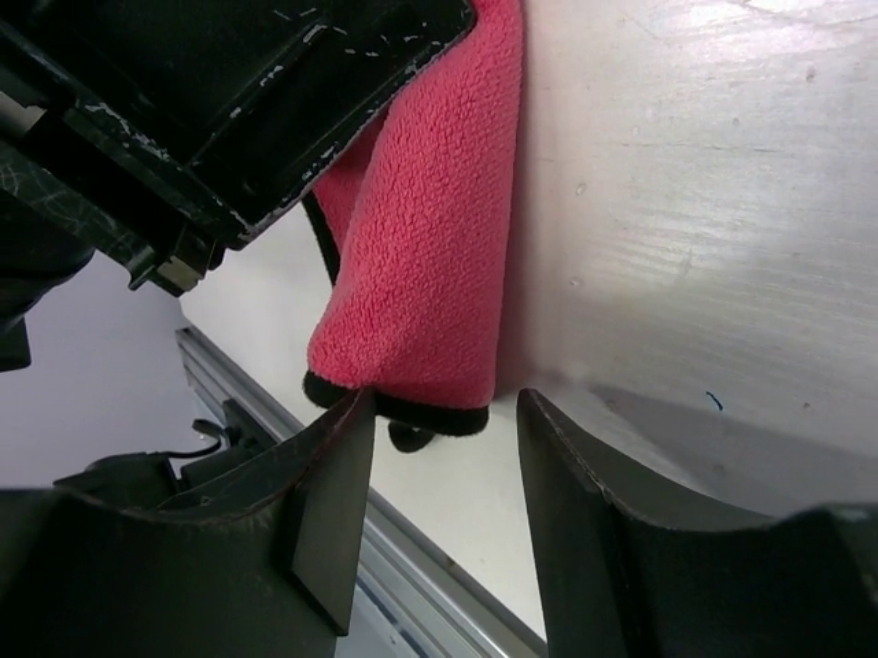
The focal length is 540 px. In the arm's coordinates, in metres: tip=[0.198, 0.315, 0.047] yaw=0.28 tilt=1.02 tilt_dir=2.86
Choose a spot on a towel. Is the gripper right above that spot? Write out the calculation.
Towel: pixel (432, 274)
Spot straight below the gripper: (480, 389)
Gap right in the picture: about -0.008 m
Gap up in the picture: about 0.034 m
Picture right, in the arm's axes = (cos(yaw), sin(yaw)) = (cos(0.28), sin(0.28)) = (0.961, 0.276)
Picture up, in the arm's axes = (-sin(yaw), cos(yaw)) = (-0.276, 0.961)
Move = gap right * picture right + gap up * picture up = -0.008 * (0.961, 0.276) + 0.034 * (-0.276, 0.961) = (-0.017, 0.030) m
Target = tip + move = (0.198, 0.315) + (-0.017, 0.030) = (0.181, 0.345) m
Distance to move = sqrt((-0.017)^2 + 0.030^2) = 0.034 m
Lined up (within 0.02 m)? 0.034 >= 0.02, so no
